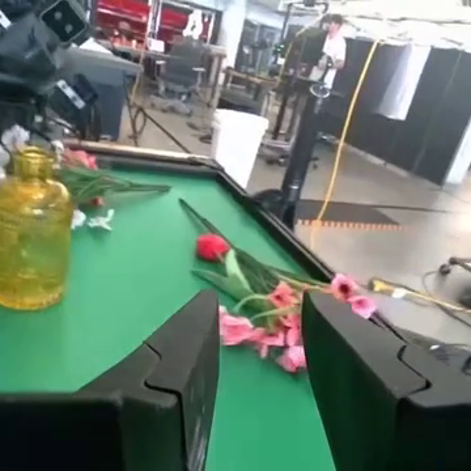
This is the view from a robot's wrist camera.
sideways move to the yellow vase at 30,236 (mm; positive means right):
-157
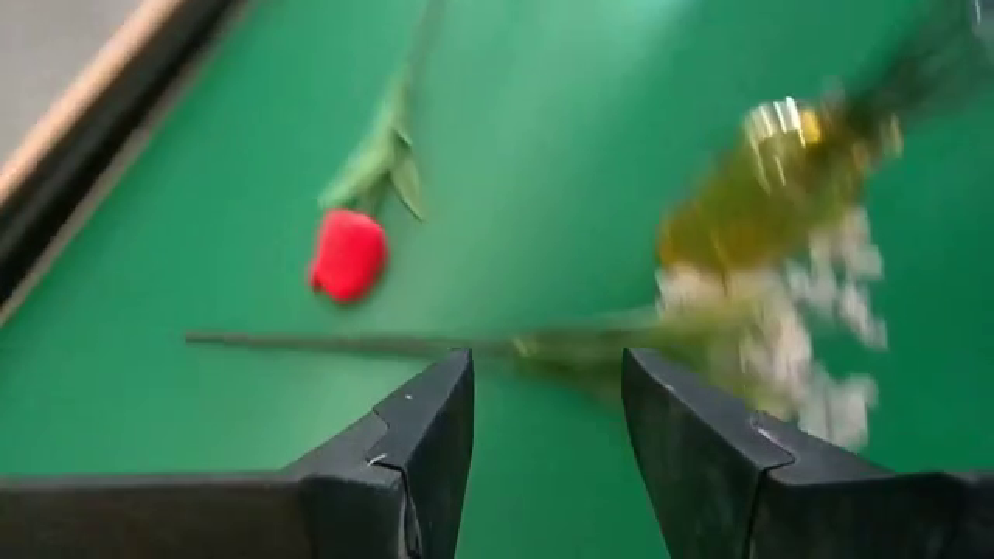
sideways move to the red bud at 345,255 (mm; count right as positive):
-90
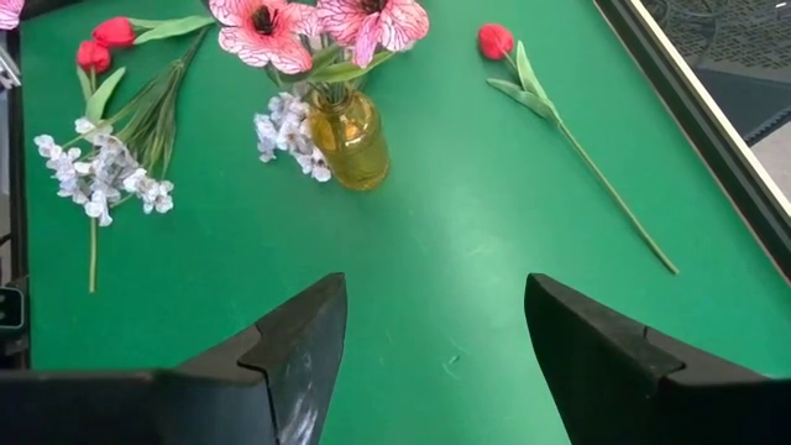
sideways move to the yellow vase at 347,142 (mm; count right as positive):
-57
